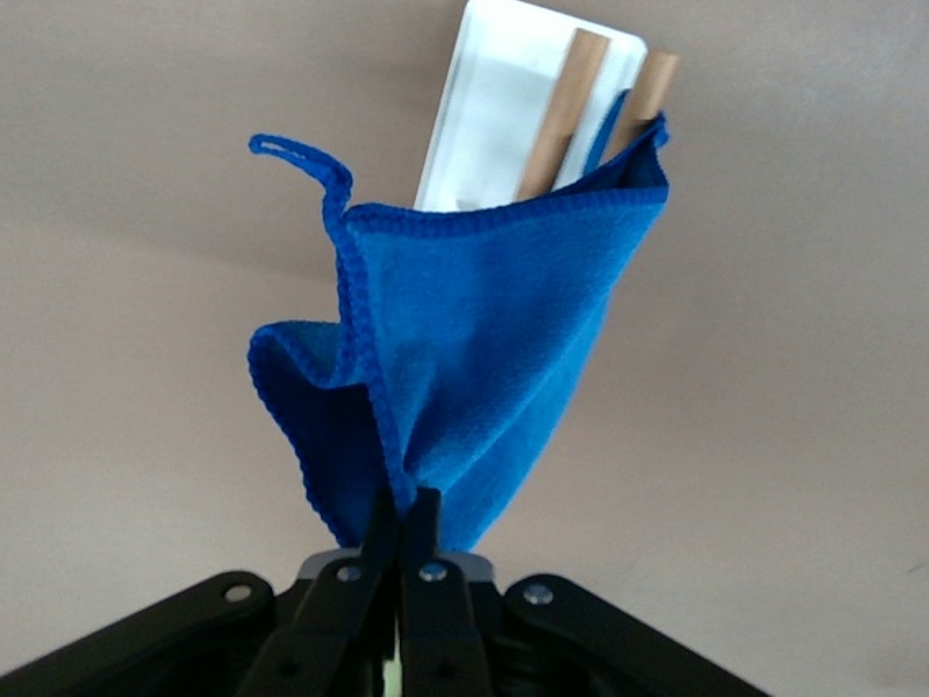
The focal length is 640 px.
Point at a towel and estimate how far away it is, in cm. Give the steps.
Pixel: (438, 384)
Edges: (250, 343), (597, 332)
Size in the image = sqrt((597 - 250)^2 + (343 - 332)^2) = 347 px
Actual size ≈ 9.0 cm
Depth = focal length * actual size / size in the image = 640 * 9.0 / 347 = 16.6 cm
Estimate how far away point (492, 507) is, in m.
0.179
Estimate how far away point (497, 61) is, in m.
0.355
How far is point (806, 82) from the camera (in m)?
0.381
